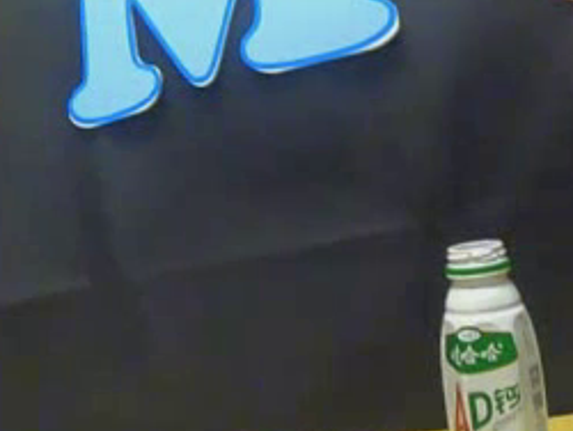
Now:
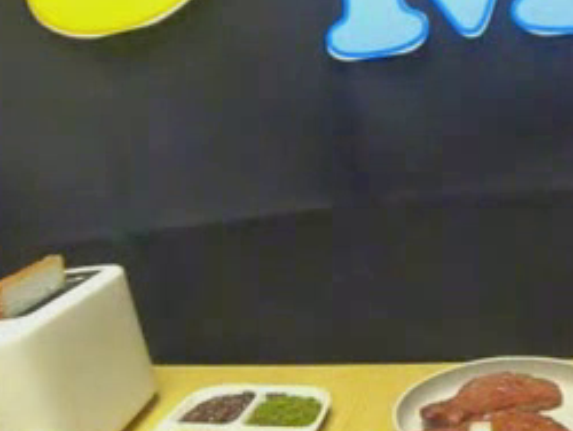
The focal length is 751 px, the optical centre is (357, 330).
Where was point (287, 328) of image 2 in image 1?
[44, 420]
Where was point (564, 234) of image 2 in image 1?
[317, 295]
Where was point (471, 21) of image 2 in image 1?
[201, 69]
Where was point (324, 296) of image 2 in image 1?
[78, 382]
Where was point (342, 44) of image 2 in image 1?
[83, 111]
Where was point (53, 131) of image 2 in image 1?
out of view
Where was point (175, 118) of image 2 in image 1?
out of view
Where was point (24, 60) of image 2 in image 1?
out of view
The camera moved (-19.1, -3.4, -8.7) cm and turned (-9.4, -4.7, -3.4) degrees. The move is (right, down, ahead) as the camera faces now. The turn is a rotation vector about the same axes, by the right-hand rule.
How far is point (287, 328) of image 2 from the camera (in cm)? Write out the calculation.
Same point in image 1: (44, 420)
Lens distortion: too large to triangulate
Depth by eye ≈ 87.7 cm
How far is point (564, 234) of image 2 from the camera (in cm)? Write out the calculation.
Same point in image 1: (317, 295)
Lens distortion: too large to triangulate
Depth by eye ≈ 75.8 cm
